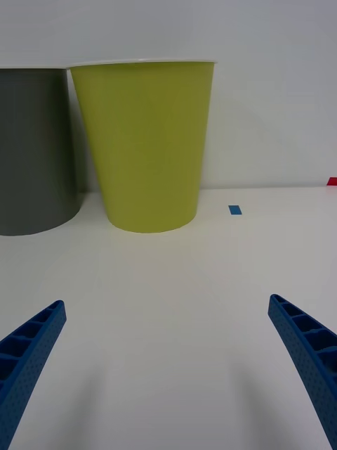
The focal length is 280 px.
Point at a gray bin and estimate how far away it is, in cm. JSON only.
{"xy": [38, 180], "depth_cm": 40.0}
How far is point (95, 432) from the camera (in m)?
0.188
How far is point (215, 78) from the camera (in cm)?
48.4
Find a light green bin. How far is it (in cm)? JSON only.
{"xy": [147, 139], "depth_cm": 34.9}
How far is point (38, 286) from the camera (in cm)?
32.3
